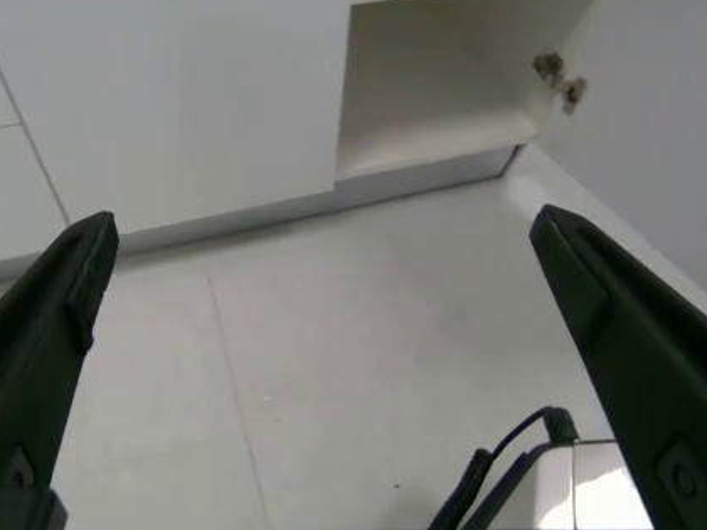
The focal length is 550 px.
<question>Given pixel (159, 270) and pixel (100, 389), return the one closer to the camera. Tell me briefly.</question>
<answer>Pixel (100, 389), by the look of it.</answer>
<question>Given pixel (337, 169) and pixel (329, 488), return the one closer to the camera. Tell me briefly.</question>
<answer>Pixel (329, 488), by the look of it.</answer>
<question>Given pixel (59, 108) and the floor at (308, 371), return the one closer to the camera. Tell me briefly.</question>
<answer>Pixel (59, 108), by the look of it.</answer>
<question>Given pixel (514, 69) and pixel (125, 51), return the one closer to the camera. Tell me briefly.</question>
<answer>Pixel (125, 51), by the look of it.</answer>
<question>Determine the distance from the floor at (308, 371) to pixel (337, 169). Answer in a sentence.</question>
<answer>My estimate is 12.2 inches.</answer>
